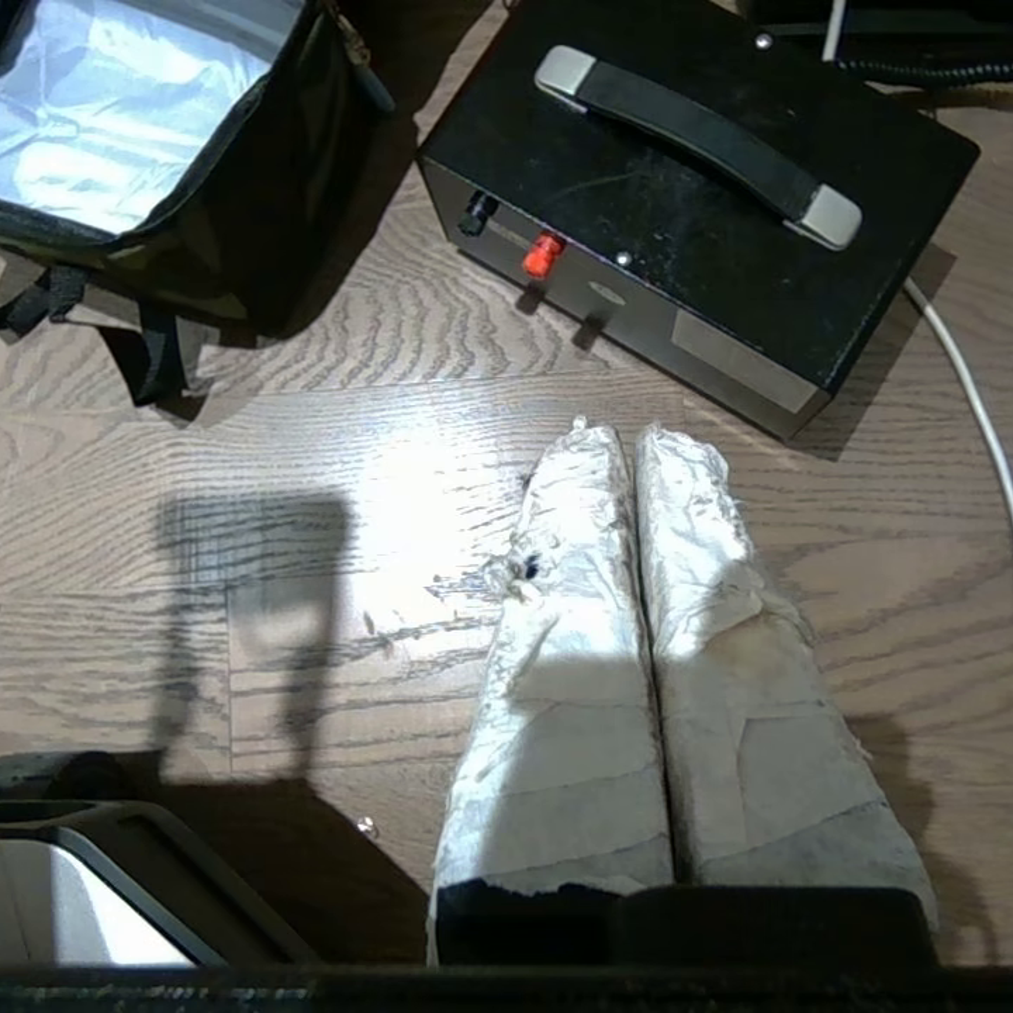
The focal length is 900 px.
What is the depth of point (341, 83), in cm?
58.1
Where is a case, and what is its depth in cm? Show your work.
Position in the image: (702, 197)
Endpoints: (485, 62), (892, 299)
Size in the image = √((892 − 485)² + (299 − 62)²) = 471 px
Physical size ≈ 27.0 cm
Depth = focal length × physical size / size in the image = 900 × 27.0 / 471 = 51.6 cm
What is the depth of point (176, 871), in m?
0.389
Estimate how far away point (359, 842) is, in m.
0.613
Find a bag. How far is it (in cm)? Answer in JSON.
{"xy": [68, 156], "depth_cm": 67.6}
